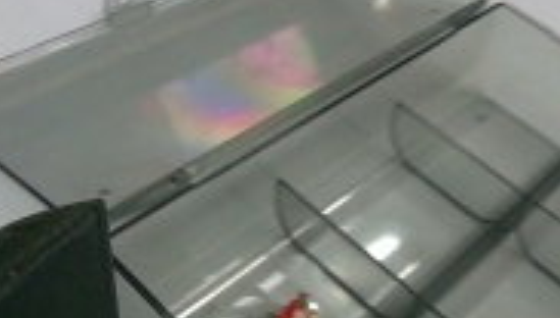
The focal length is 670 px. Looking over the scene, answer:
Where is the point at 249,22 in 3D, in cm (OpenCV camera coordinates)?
(-1.2, -6.1, 31.1)

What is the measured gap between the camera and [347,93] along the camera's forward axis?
8.67 inches

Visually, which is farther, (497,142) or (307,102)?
(497,142)

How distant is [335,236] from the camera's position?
0.21 m

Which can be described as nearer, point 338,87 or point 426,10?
point 338,87

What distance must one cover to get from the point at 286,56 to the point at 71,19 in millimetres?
92

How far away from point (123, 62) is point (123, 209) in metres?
0.12

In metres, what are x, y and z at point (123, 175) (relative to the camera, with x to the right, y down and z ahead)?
(-0.054, 0.006, 0.247)

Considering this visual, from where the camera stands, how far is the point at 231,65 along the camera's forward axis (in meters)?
0.29

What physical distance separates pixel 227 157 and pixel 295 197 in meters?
0.03

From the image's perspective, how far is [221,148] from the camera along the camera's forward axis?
7.83 inches

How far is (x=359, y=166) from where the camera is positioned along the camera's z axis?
25.0 centimetres

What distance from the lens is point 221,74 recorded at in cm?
28.6

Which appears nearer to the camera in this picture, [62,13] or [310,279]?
[310,279]

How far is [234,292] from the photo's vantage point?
0.703 feet

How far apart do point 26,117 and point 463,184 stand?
6.43 inches

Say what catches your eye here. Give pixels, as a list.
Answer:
- smoky clear compartment box [527, 295]

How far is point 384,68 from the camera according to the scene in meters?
0.23
